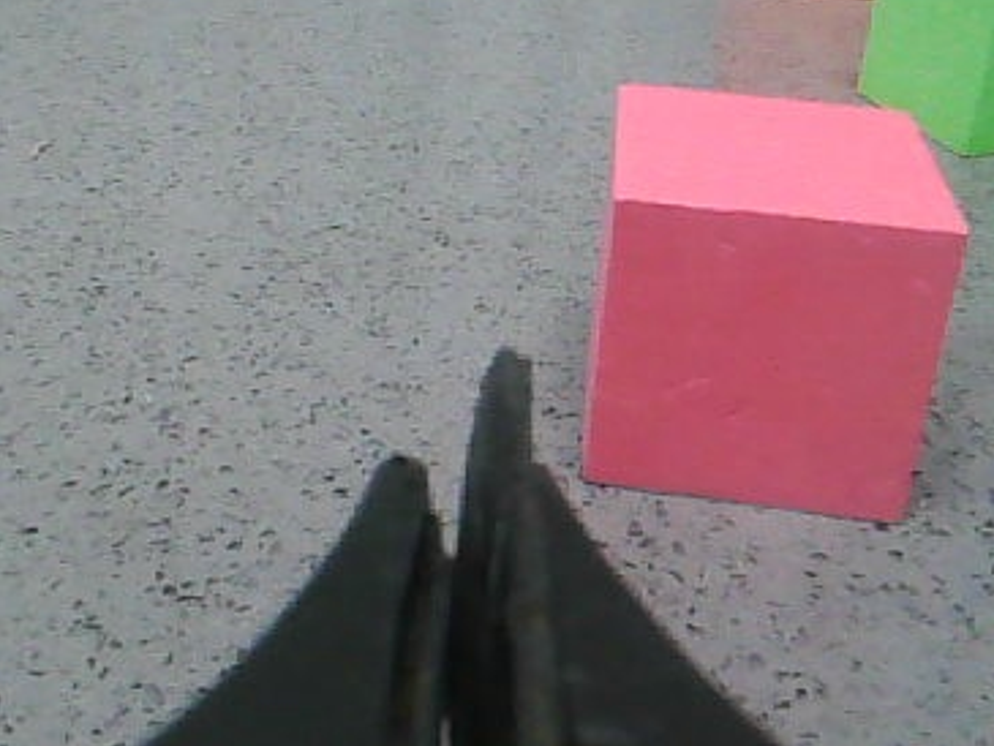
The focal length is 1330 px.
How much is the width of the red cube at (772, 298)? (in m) 0.060 metres
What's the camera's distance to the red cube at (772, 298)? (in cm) 23.4 centimetres
